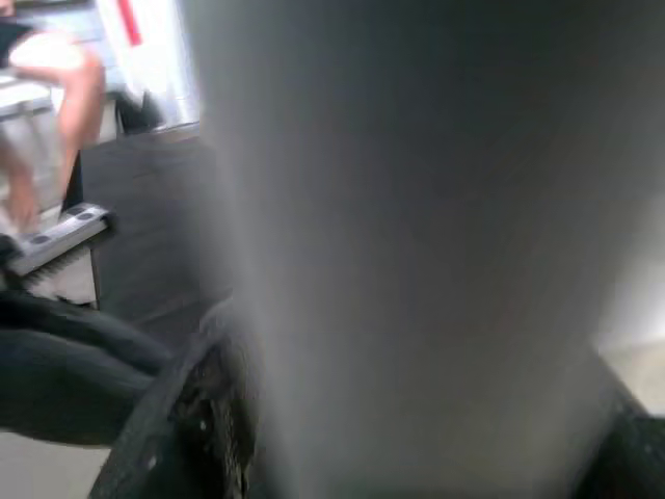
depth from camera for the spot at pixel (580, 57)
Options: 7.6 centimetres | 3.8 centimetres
3.8 centimetres
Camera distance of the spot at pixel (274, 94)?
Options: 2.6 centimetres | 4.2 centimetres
4.2 centimetres
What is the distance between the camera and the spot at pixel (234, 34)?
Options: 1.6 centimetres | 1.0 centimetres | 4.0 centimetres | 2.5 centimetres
4.0 centimetres
